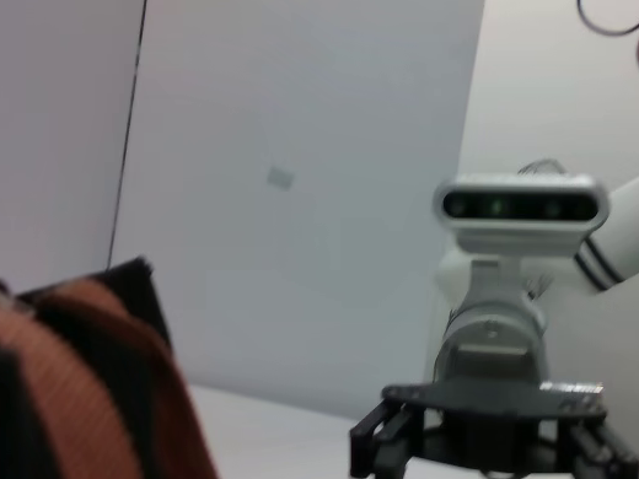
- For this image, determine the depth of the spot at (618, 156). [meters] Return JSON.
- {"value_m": 1.89}
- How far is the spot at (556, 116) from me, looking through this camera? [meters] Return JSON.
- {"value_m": 1.91}
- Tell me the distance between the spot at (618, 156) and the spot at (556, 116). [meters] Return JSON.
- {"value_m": 0.19}
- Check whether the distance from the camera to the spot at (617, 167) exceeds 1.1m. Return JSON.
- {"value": true}
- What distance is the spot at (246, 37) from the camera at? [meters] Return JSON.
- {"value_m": 0.89}
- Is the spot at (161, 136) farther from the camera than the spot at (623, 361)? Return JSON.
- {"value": false}
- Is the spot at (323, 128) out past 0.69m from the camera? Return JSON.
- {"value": true}
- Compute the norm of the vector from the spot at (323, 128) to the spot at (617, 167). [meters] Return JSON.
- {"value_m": 1.26}
